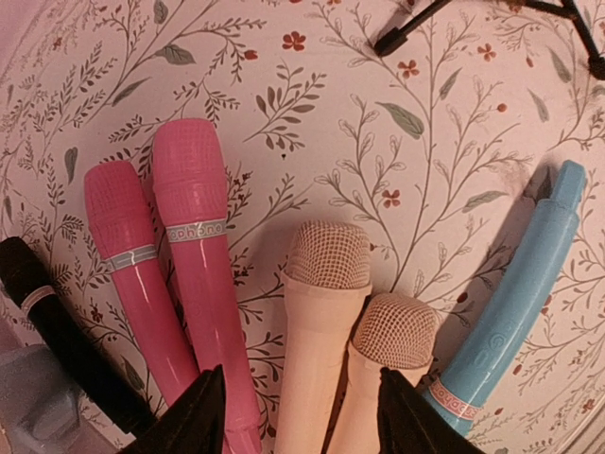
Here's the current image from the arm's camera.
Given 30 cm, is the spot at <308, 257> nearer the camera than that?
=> Yes.
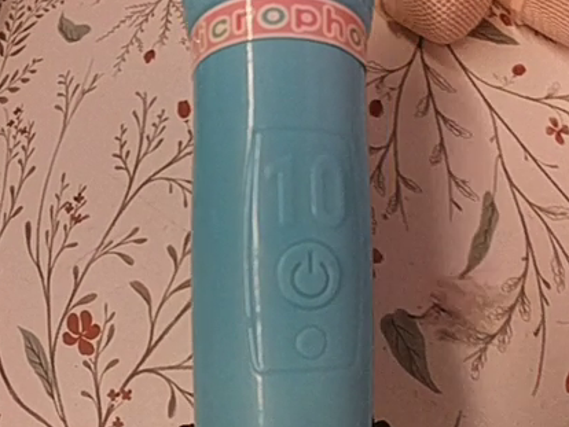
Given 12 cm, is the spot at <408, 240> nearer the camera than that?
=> No.
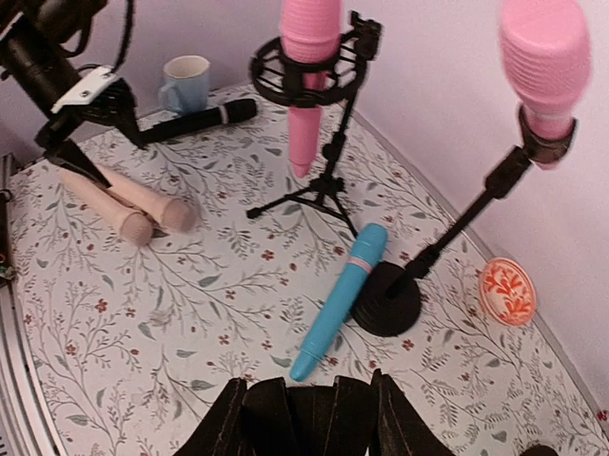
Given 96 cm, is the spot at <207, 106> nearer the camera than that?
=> Yes.
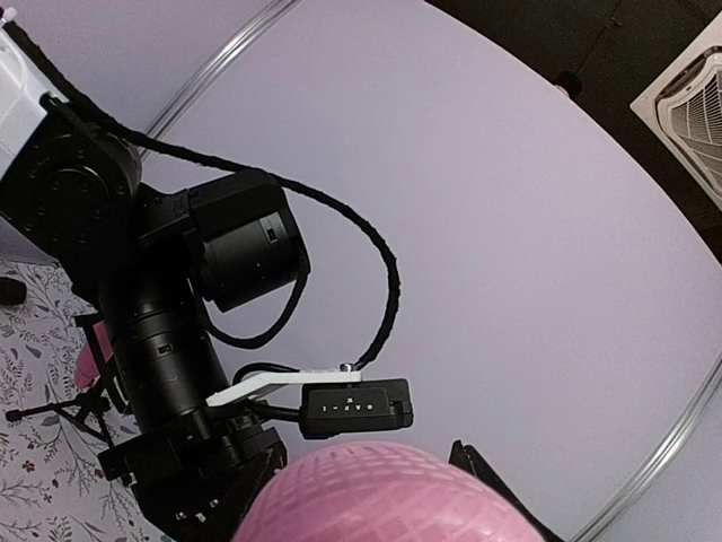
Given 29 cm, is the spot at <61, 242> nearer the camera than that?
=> Yes.
